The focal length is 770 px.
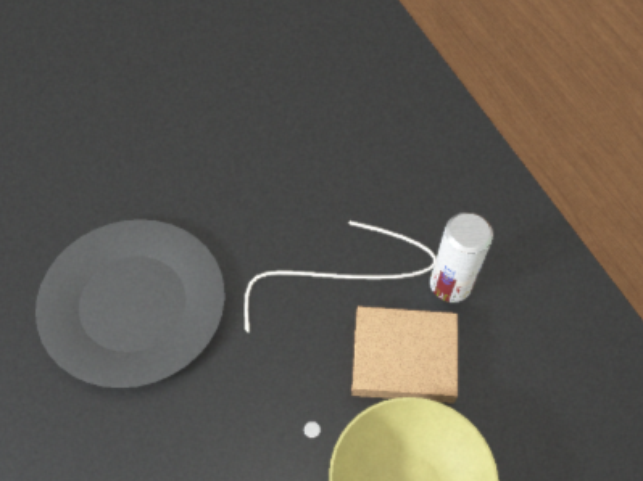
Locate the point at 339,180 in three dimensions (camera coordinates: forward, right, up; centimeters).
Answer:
(106.1, 2.4, 8.0)

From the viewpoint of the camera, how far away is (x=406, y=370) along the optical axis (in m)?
0.895

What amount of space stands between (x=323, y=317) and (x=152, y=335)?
210mm

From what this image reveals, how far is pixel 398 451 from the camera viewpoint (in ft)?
2.849

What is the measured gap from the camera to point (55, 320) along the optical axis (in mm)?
938

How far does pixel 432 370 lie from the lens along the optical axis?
0.896 m

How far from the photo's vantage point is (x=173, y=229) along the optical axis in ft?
3.291

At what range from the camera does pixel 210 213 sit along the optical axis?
40.66 inches

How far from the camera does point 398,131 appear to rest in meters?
1.106

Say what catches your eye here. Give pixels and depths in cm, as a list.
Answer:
- can (460, 256): 86.8 cm

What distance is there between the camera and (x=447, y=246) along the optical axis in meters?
0.874

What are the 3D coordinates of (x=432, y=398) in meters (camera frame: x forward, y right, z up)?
(0.893, 0.129, -0.184)
